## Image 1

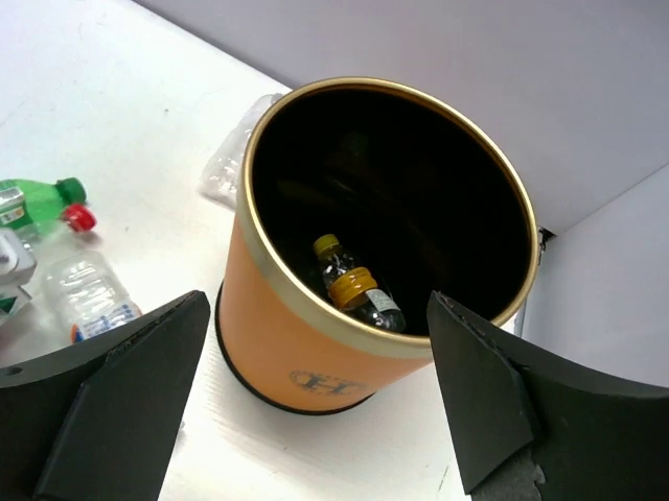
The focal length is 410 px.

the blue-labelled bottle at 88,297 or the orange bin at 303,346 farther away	The blue-labelled bottle.
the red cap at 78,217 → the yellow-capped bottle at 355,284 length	31.1 cm.
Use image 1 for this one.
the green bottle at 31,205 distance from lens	42.7 cm.
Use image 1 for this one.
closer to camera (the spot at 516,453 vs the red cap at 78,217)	The spot at 516,453.
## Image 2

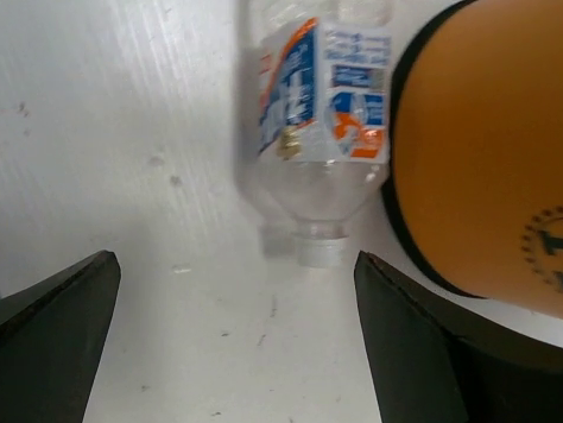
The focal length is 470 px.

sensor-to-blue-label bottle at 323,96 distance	23.3 cm.
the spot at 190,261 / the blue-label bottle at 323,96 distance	12.1 cm.
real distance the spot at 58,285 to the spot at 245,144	18.5 cm.
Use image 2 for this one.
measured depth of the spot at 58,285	10.8 cm.
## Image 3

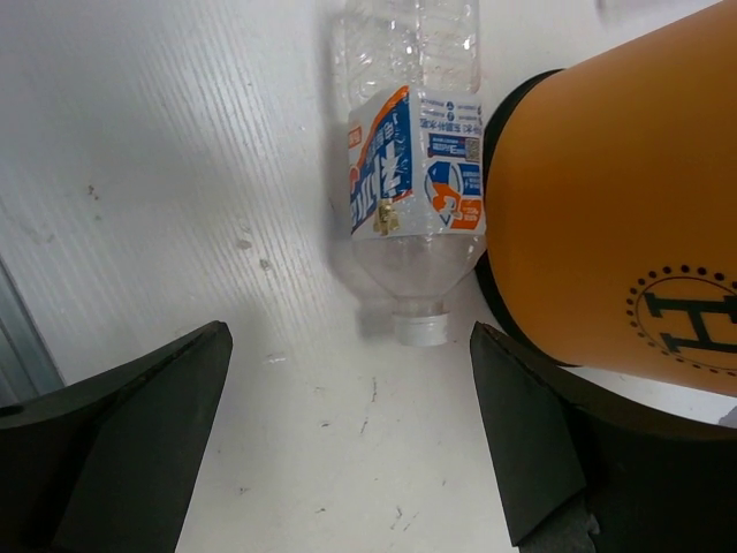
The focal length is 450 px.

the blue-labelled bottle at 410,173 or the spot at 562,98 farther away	The spot at 562,98.
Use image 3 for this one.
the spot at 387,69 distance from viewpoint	21.2 cm.
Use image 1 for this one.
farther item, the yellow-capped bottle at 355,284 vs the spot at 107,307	The yellow-capped bottle at 355,284.
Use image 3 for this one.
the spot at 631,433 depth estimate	6.3 cm.
